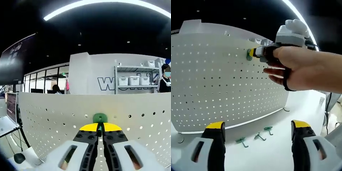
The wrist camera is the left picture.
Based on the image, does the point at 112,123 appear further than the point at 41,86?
No

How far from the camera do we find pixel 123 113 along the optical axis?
0.105 m

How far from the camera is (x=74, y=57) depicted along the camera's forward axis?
9.233 ft

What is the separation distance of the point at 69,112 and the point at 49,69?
4.349m

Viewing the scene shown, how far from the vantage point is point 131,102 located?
4.01 inches

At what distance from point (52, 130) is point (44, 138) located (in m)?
0.069

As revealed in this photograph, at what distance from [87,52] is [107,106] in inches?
119.58

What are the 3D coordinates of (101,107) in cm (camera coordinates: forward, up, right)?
(11.7, -3.6, 2.5)

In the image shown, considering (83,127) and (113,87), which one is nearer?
(83,127)

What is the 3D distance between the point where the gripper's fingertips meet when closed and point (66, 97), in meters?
0.081

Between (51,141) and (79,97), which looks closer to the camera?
(79,97)

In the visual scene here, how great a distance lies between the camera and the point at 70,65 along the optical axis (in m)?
2.808

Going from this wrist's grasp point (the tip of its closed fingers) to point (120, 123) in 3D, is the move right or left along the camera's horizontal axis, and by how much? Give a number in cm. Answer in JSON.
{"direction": "right", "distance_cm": 2.2}

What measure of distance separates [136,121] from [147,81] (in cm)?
222.2

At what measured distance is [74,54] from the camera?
2.844 m

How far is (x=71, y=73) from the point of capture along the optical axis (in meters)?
2.749

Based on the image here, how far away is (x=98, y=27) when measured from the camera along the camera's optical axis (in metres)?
1.698

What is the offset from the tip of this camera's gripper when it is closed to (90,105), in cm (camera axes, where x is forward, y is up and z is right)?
(0.1, 2.5, -2.7)

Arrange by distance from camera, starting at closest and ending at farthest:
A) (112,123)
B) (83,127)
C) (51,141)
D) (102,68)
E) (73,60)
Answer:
(83,127)
(112,123)
(51,141)
(102,68)
(73,60)

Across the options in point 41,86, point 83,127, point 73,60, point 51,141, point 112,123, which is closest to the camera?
point 83,127

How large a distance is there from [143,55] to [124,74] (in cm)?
117.6

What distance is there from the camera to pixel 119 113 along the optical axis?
0.107m

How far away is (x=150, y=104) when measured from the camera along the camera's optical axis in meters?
0.089

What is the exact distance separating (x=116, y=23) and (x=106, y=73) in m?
1.708

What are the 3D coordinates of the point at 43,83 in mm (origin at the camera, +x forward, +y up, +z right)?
(4034, 151, -2537)

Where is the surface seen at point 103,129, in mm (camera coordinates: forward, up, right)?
(85, -58, 22)

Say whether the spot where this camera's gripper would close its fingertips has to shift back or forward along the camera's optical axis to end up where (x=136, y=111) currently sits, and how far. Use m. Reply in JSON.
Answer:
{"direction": "back", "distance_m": 0.025}
